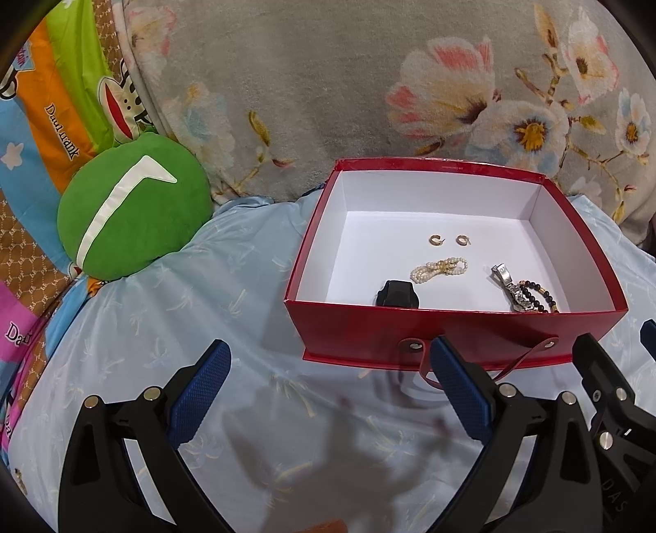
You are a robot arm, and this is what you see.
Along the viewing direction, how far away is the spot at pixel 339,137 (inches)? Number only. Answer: 15.0
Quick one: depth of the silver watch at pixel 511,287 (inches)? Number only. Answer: 9.3
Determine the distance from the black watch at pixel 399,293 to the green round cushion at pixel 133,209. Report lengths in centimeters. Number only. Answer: 47.0
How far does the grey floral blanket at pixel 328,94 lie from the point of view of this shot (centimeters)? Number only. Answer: 32.2
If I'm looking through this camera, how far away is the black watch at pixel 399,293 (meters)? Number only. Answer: 0.241
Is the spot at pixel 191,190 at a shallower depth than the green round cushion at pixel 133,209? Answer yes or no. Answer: No
